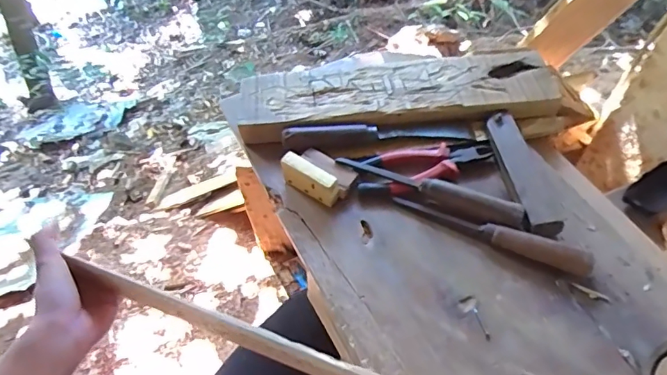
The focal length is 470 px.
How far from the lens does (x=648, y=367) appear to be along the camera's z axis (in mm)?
473

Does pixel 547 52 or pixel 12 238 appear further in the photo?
pixel 12 238

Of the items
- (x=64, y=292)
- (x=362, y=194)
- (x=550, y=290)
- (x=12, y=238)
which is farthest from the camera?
(x=12, y=238)

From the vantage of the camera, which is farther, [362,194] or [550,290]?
[362,194]

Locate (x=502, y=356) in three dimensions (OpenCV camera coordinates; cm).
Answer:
(17.4, 17.5, 48.9)

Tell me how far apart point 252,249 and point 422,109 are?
3.298 feet

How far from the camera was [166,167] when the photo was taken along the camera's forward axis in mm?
2611

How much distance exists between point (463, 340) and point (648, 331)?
7.58 inches

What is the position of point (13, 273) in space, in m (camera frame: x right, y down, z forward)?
(-1.138, 0.306, 1.683)

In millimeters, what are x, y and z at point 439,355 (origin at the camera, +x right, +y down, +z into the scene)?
(111, 177, 497)

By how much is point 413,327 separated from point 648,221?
423 millimetres

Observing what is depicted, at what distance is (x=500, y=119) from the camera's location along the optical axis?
2.147 ft

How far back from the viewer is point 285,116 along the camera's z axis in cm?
66.6

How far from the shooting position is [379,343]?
1.657 ft

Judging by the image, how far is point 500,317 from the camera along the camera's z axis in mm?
512

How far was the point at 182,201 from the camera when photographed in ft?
6.502

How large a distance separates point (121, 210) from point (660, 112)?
2102 mm

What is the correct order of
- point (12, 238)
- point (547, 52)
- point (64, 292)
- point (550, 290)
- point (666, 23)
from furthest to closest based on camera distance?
point (12, 238)
point (547, 52)
point (666, 23)
point (550, 290)
point (64, 292)

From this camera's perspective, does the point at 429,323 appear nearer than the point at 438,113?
Yes

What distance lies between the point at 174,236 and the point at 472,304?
138.6cm

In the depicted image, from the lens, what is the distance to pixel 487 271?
0.545m

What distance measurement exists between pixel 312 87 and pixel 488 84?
0.258m

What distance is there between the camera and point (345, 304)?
0.530m
